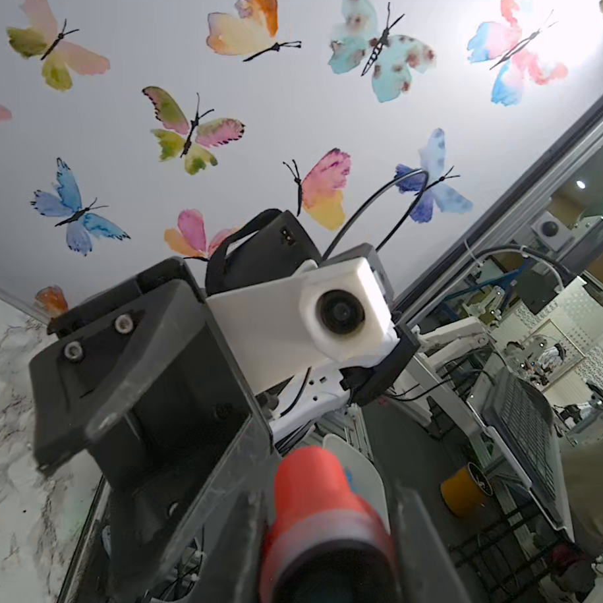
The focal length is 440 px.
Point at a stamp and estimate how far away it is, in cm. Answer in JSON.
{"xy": [326, 529], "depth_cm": 7.7}
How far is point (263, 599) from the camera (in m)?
0.075
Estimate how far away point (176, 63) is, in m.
0.606
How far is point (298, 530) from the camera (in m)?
0.079
